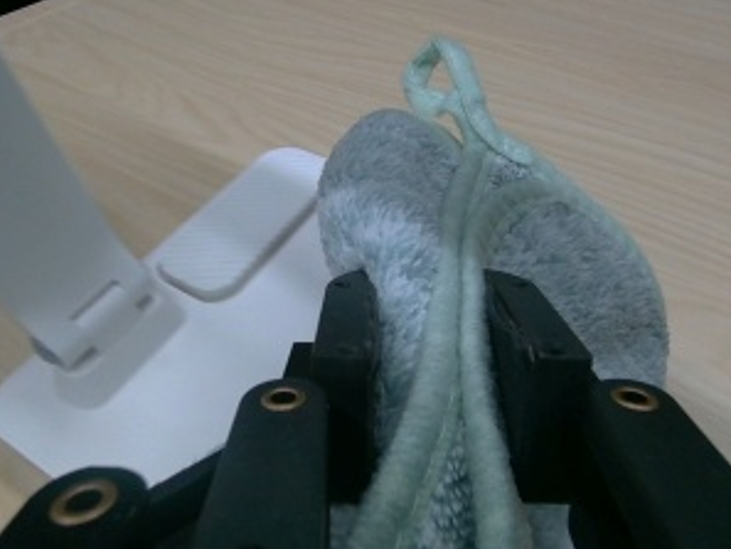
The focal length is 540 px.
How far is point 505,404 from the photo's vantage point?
3.26 inches

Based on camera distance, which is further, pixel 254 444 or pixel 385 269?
pixel 385 269

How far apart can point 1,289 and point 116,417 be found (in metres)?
0.064

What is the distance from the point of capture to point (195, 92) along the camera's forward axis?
0.345 meters

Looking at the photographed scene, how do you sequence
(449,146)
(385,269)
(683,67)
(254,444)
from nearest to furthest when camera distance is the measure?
1. (254,444)
2. (385,269)
3. (449,146)
4. (683,67)

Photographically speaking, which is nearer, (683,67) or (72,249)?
(72,249)

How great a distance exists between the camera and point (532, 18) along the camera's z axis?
1.284 ft

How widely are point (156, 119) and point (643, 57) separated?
0.312m

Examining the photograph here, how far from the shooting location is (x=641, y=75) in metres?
0.329

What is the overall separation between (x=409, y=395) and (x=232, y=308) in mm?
141

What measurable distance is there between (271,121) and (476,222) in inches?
8.69

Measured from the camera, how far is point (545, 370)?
7.2 cm

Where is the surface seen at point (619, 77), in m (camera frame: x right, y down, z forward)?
(0.158, -0.123, 0.329)

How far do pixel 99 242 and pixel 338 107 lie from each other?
190 millimetres

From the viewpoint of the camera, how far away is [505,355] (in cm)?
8.4

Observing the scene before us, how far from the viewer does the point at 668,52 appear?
1.134 feet

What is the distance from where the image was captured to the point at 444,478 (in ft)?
0.258

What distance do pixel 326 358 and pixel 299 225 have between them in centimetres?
16.8

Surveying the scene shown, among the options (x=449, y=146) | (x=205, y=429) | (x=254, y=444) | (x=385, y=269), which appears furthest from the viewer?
(x=205, y=429)

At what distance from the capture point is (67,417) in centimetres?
19.3

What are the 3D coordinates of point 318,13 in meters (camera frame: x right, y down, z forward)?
(-0.036, -0.203, 0.416)

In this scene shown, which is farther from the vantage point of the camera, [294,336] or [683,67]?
[683,67]

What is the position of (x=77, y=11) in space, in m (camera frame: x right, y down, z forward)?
(-0.239, -0.219, 0.448)
